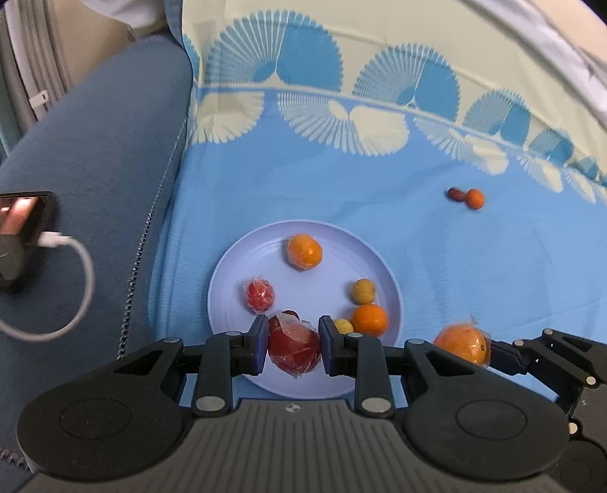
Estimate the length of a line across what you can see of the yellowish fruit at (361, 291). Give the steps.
Actual span ≈ 2.8 cm
Opposite edges: (350, 291), (376, 291)
Apparent span = 376 - 350 = 26 px
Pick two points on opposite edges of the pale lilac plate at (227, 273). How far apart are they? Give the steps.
Actual span ≈ 19.8 cm
Opposite edges: (213, 273), (397, 286)
Apparent span = sqrt((397 - 213)^2 + (286 - 273)^2) = 184 px
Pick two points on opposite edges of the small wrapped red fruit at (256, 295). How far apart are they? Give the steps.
Actual span ≈ 3.0 cm
Opposite edges: (245, 296), (275, 295)
Apparent span = sqrt((275 - 245)^2 + (296 - 295)^2) = 30 px
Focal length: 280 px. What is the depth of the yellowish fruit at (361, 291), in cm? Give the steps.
Depth = focal length * actual span / apparent span = 280 * 2.8 / 26 = 30.2 cm
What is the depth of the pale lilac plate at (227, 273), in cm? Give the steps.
Depth = focal length * actual span / apparent span = 280 * 19.8 / 184 = 30.1 cm
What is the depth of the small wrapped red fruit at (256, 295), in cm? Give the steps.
Depth = focal length * actual span / apparent span = 280 * 3.0 / 30 = 28.0 cm
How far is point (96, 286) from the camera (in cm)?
17.9
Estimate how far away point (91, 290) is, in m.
0.129
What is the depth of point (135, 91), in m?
0.280
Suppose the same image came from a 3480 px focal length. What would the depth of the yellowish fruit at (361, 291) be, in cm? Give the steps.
Depth = focal length * actual span / apparent span = 3480 * 2.8 / 26 = 374.8 cm
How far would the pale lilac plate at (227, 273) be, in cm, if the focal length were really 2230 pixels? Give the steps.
Depth = focal length * actual span / apparent span = 2230 * 19.8 / 184 = 240.0 cm
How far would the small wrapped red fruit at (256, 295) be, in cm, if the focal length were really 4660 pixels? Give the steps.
Depth = focal length * actual span / apparent span = 4660 * 3.0 / 30 = 466.0 cm
